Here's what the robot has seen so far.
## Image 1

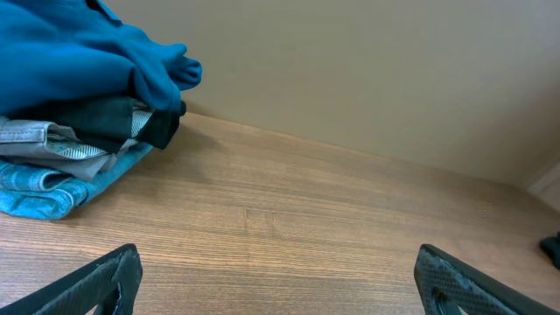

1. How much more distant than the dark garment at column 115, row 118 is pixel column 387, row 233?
15.3 cm
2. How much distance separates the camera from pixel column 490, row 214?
63.8 cm
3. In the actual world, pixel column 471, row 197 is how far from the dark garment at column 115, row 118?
76.8 cm
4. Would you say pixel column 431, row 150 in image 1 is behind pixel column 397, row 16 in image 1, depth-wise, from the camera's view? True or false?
true
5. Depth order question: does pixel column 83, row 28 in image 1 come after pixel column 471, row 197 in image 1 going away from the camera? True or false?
false
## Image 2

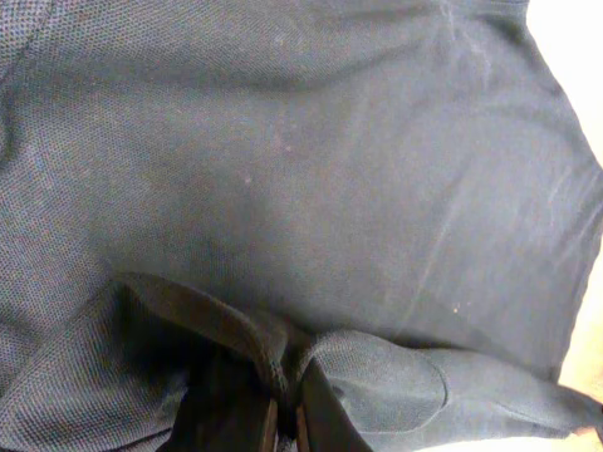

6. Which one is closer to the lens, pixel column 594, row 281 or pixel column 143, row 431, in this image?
pixel column 143, row 431
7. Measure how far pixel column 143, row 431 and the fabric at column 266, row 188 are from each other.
10.8 cm
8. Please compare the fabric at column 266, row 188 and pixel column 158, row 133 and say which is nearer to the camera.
pixel column 158, row 133
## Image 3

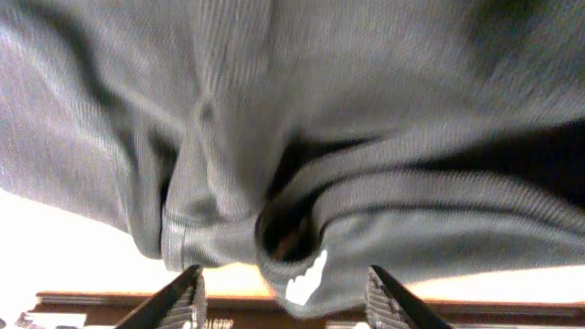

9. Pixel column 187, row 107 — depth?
11.4 cm
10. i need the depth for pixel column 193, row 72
10.3 cm
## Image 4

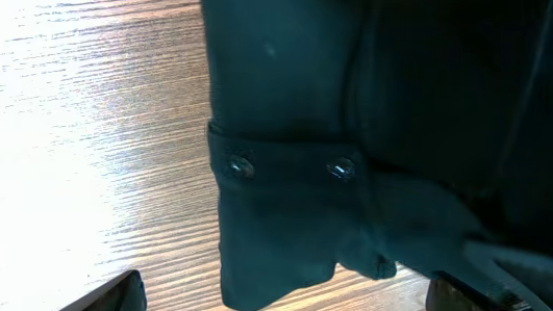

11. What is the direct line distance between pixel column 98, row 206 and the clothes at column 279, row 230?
10.9 cm
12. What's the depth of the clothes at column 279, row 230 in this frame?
18.1 cm
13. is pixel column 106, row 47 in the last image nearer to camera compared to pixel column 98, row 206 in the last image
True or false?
true
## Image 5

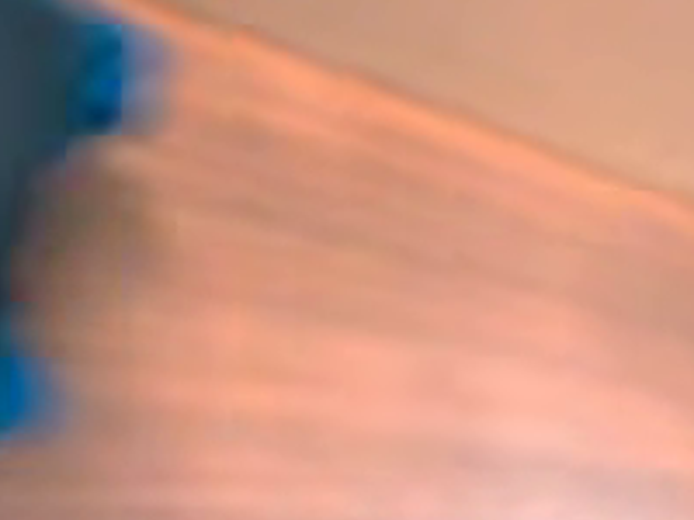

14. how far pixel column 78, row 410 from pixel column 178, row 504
5.1 cm
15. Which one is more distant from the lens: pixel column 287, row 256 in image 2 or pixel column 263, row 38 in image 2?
pixel column 287, row 256 in image 2
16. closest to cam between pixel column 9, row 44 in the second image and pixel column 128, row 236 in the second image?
pixel column 9, row 44 in the second image
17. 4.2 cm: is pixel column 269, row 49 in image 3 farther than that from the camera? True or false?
true
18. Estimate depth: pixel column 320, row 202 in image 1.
45.9 cm
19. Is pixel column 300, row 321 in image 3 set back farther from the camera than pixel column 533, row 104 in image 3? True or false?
true
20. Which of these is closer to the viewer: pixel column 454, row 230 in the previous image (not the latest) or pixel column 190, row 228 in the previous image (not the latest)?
pixel column 454, row 230 in the previous image (not the latest)
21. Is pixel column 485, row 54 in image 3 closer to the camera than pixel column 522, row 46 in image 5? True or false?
true
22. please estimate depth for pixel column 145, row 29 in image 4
16.4 cm
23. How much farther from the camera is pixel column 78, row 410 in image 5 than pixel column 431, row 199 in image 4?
27.8 cm
